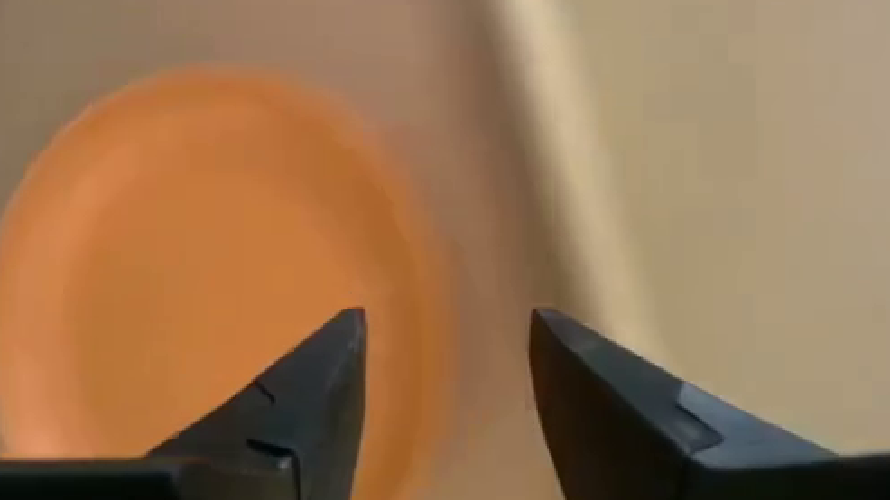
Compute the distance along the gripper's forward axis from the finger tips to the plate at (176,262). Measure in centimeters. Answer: 20
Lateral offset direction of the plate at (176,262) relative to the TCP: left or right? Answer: left
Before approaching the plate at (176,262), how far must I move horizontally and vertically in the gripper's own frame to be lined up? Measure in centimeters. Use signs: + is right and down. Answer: -14, 6
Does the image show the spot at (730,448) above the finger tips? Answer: no
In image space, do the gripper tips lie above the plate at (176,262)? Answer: no
